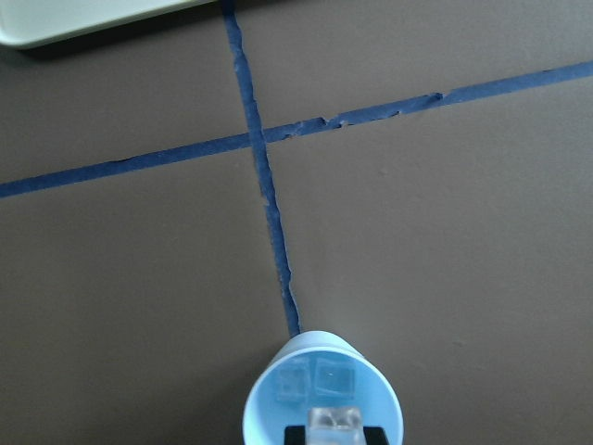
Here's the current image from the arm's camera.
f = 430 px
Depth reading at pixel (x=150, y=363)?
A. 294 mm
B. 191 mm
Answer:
A
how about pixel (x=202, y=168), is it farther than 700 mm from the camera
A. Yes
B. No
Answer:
B
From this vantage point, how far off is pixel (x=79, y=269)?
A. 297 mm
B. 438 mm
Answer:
A
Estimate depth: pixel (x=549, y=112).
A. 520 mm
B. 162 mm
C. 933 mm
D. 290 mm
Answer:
D
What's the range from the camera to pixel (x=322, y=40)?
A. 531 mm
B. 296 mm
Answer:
B
